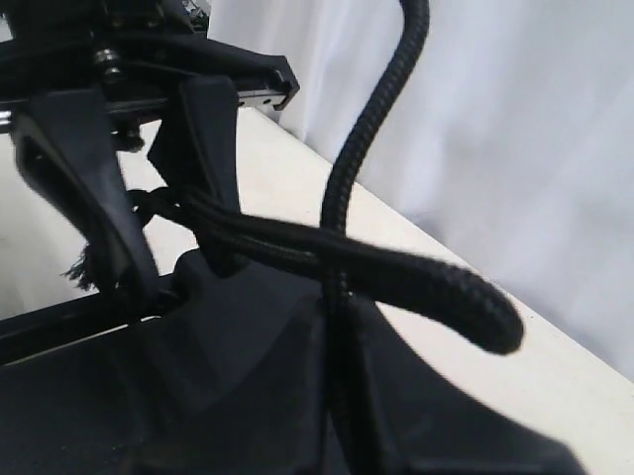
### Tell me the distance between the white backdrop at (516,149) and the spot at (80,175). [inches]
16.8 inches

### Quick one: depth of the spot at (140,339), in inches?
8.8 inches

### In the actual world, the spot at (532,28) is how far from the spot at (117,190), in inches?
16.8 inches

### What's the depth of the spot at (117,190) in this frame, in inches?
5.8 inches

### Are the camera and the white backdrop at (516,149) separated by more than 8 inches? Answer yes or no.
yes

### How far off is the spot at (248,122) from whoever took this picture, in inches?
27.2 inches

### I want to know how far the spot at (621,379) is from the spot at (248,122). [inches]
20.7 inches

